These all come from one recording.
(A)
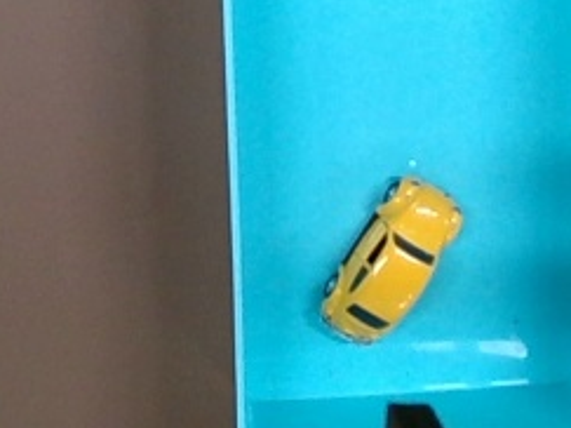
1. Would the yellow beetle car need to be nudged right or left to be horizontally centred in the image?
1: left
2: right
1
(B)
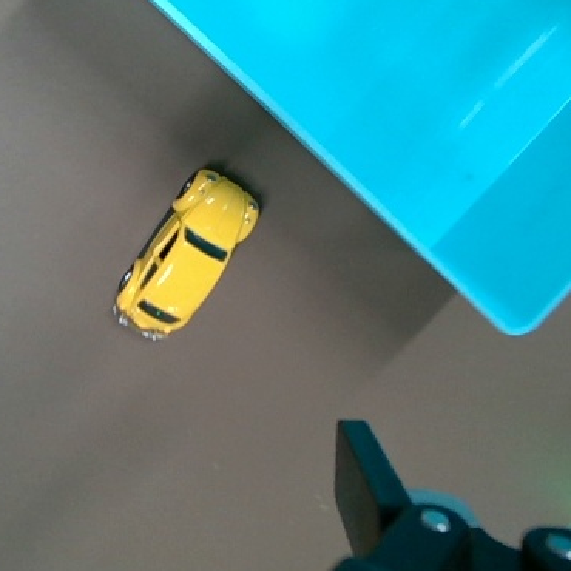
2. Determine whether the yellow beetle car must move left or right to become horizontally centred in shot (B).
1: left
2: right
2
